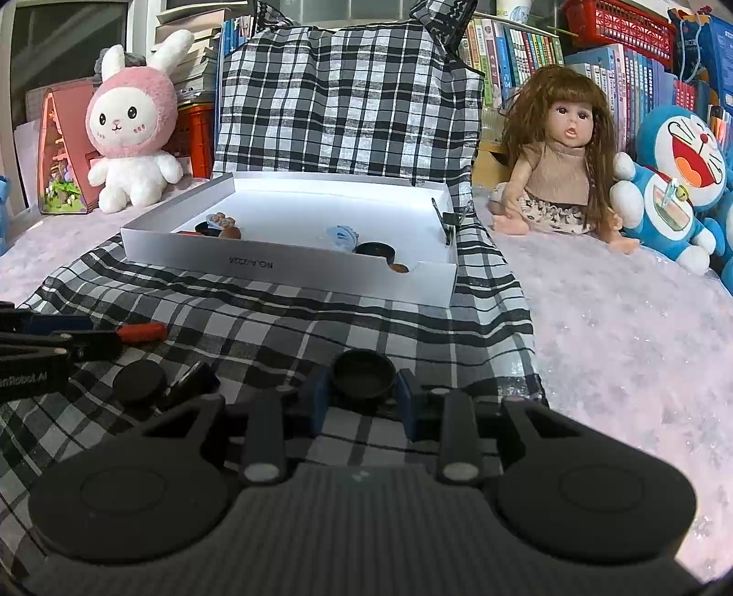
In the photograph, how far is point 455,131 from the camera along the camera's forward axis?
1.407 feet

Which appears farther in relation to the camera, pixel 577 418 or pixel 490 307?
pixel 490 307

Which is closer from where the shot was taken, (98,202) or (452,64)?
(452,64)

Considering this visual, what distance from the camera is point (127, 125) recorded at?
0.373 m

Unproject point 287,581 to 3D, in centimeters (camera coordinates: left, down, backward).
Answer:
(1.0, 3.8, -3.2)

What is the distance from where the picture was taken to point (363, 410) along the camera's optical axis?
0.157m

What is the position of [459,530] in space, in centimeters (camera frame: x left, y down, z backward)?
(-1.5, 3.6, -4.1)

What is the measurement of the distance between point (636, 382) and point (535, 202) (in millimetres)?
295

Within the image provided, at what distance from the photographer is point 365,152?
0.449 metres

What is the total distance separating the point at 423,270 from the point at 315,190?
271mm

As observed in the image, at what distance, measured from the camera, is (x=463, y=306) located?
0.242m

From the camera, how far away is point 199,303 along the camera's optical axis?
0.713 feet

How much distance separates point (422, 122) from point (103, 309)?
44.2cm

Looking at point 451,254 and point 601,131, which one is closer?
point 451,254

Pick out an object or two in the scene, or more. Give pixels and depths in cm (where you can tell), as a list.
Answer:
- black ring (376, 249)
- loose black disc (140, 381): 15.6 cm
- black round cap (363, 372): 16.2 cm
- blue clip (341, 235): 30.5 cm

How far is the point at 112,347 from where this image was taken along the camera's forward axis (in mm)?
171

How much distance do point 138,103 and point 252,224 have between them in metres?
0.289

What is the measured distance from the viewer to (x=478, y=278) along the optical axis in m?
0.275
